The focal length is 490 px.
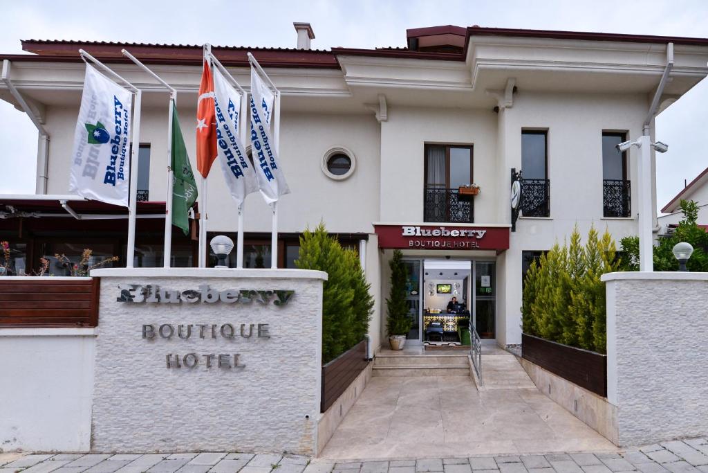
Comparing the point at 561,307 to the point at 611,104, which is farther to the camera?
the point at 611,104

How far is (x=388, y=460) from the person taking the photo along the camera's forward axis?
5.81m

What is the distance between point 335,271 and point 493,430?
127 inches

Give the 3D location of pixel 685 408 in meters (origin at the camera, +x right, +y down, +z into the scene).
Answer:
(4.19, 2.18, 6.15)

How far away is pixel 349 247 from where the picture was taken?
1155 centimetres

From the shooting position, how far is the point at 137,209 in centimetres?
985

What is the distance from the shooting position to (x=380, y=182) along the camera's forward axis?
12.1m

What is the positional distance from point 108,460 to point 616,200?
38.0ft

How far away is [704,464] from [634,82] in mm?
8871

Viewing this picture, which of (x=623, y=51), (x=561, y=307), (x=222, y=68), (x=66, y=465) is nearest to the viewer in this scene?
(x=66, y=465)

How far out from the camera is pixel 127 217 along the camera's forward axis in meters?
10.0

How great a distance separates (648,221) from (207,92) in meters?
6.25

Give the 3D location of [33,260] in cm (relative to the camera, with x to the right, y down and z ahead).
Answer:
(-748, 56, 1135)

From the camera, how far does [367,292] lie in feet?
32.6

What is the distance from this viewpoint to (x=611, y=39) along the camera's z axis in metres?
10.7

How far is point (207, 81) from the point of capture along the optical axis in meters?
6.62

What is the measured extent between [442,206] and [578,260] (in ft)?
13.8

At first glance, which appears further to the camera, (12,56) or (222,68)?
(12,56)

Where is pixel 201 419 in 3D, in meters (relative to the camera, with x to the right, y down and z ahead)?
(-1.85, 2.22, 5.91)

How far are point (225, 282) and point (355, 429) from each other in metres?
2.91

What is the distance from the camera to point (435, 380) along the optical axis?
983 centimetres

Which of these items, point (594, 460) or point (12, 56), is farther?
point (12, 56)

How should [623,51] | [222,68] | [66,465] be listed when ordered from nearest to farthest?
[66,465] < [222,68] < [623,51]
